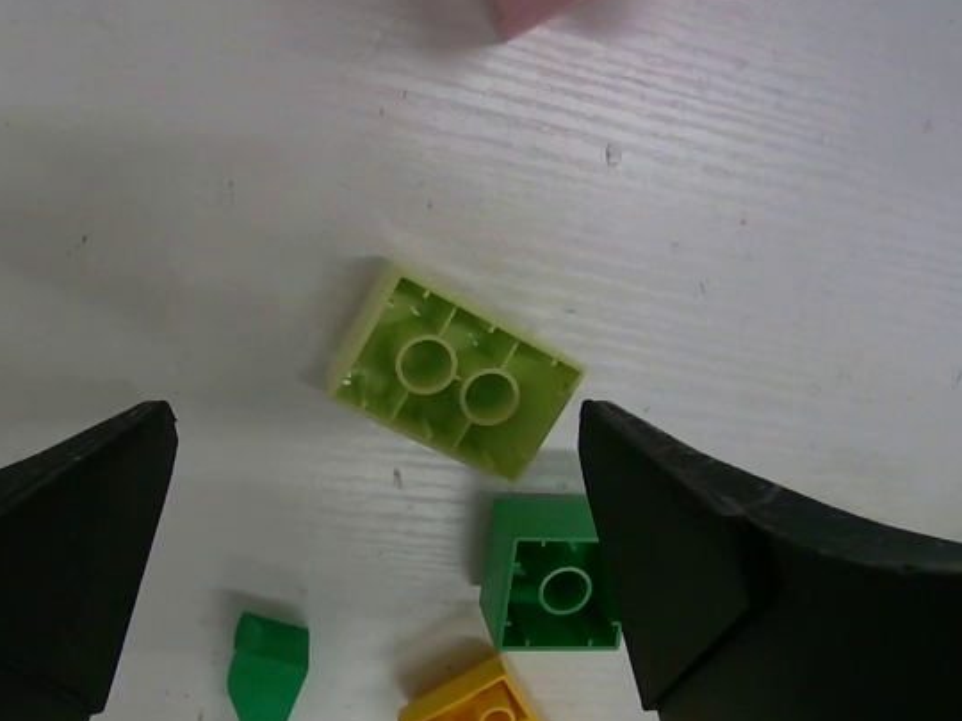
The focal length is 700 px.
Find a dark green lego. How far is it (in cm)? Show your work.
Pixel: (546, 591)
Edge pixels: (551, 495), (551, 648)
Size in pixels = 648 − 495 = 153 px
Actual size ≈ 3.7 cm
Distance = focal length × actual size ÷ size in pixels = 700 × 3.7 ÷ 153 = 16.9 cm
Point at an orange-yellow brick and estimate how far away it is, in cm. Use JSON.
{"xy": [478, 716], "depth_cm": 17.5}
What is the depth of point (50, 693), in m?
0.100
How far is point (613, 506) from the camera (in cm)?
13.0
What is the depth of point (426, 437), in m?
0.161
